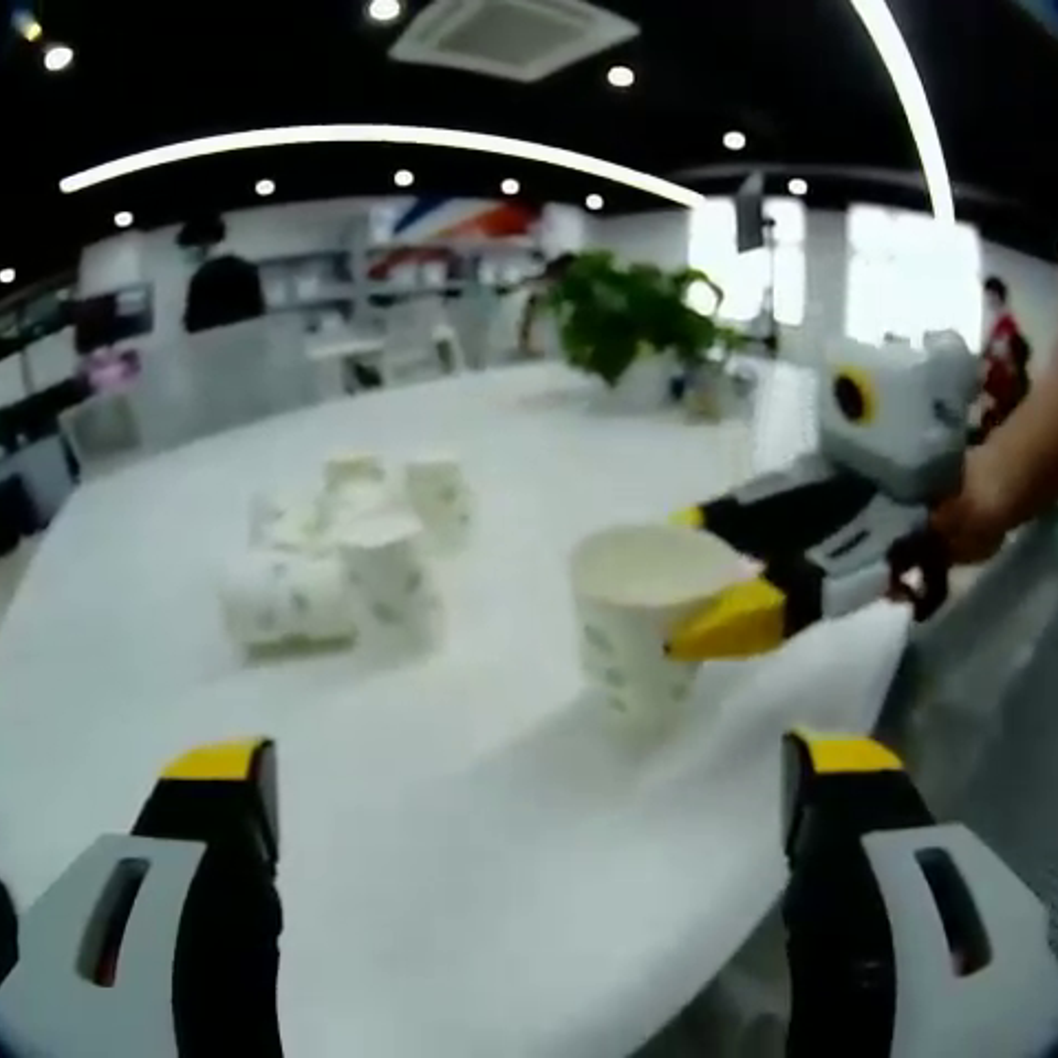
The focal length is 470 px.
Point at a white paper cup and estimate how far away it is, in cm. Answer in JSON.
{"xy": [642, 578], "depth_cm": 18.9}
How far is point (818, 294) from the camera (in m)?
3.933
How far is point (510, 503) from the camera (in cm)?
49.2
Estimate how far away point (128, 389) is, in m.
0.783
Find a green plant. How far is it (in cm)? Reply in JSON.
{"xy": [618, 314], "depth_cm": 68.9}
